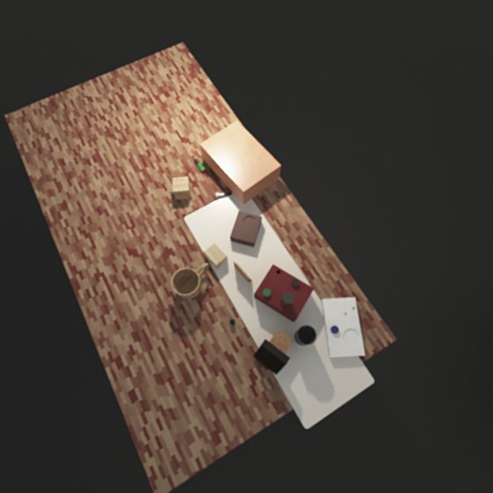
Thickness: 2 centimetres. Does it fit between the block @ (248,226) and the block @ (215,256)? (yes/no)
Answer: yes
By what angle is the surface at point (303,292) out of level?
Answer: about 0 deg
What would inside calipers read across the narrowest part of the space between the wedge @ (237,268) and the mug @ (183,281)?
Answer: about 7 centimetres
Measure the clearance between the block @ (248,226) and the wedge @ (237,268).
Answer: about 6 centimetres
